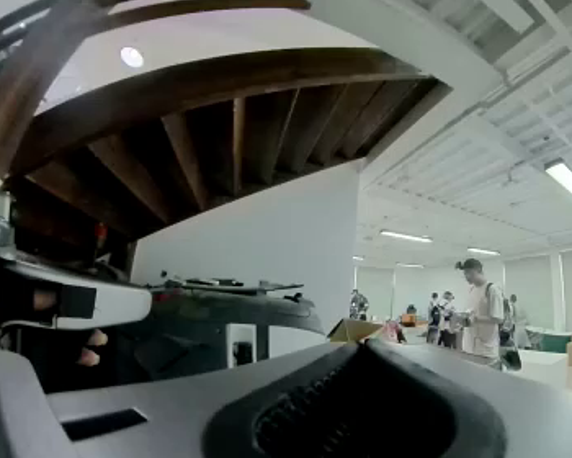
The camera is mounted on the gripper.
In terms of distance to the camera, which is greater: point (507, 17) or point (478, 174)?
Of point (507, 17) and point (478, 174), the one farther from the camera is point (478, 174).
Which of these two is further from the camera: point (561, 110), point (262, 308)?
Of point (561, 110) and point (262, 308), the more remote from the camera is point (561, 110).
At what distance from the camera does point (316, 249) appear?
Along the camera's viewing axis, point (316, 249) is 230.5 cm out.
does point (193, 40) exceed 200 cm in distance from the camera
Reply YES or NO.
NO
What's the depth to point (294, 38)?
Relative to the camera, point (294, 38) sits at a depth of 101.5 cm.
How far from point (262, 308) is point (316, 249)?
Measured point to point, point (316, 249) and point (262, 308) are 157.1 cm apart.
